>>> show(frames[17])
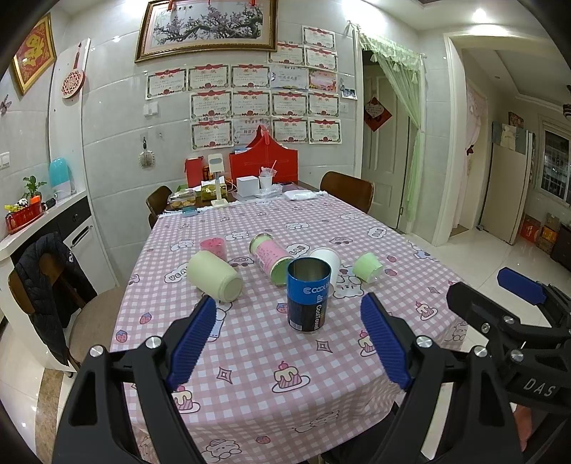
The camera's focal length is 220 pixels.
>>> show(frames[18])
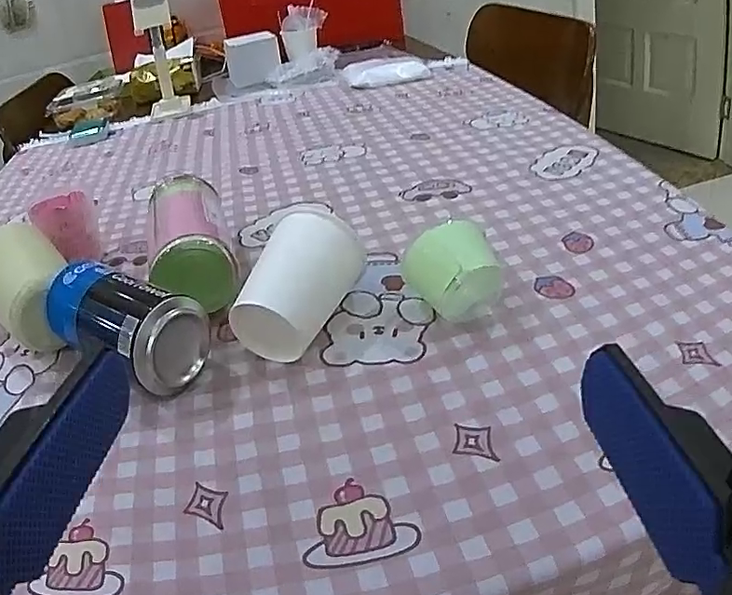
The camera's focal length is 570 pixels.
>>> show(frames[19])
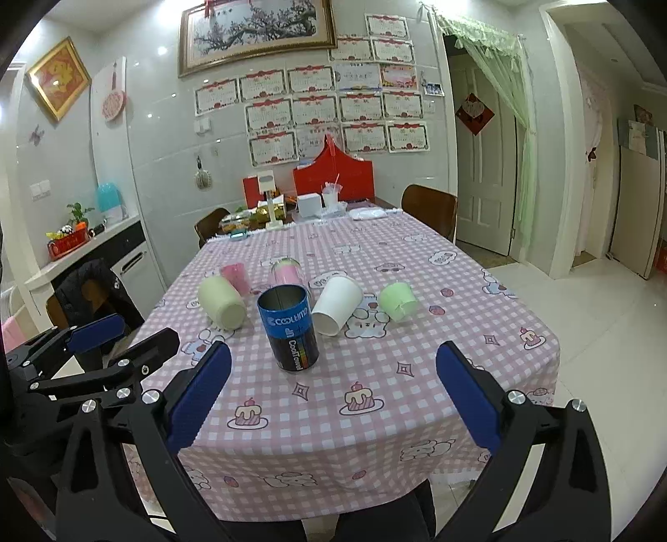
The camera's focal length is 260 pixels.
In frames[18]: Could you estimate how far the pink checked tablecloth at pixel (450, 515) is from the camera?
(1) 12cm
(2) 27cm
2
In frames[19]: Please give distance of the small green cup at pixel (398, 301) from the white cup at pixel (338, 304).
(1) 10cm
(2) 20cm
1
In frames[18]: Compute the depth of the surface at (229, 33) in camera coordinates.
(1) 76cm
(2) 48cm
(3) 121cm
3
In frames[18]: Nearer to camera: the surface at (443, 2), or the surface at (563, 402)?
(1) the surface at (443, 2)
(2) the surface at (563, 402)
2
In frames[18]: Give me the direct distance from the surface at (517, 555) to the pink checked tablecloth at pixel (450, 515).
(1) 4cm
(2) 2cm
1
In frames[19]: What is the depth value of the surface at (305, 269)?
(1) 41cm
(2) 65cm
2
